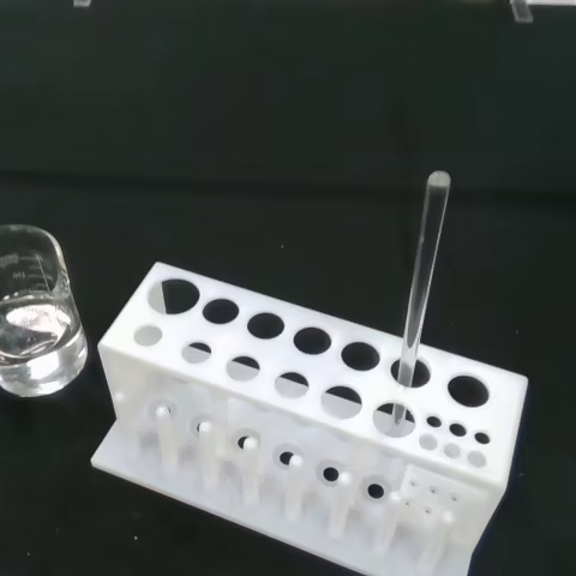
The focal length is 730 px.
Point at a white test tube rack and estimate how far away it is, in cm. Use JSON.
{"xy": [315, 414], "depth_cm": 37.8}
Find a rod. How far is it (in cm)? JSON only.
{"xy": [419, 301], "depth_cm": 32.2}
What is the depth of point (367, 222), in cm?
60.6
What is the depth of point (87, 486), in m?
0.449
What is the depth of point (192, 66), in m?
0.760
